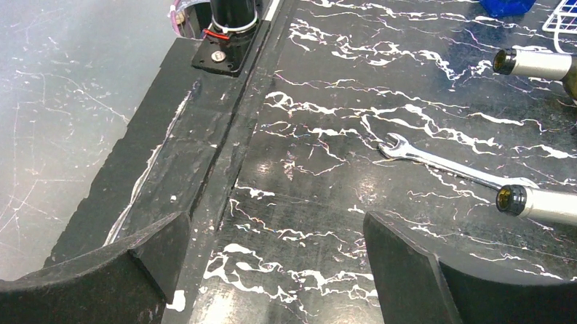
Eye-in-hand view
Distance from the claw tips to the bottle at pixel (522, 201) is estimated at 0.245m.
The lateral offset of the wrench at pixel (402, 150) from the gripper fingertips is 0.144m right.
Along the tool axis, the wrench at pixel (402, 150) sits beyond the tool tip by 0.171m.
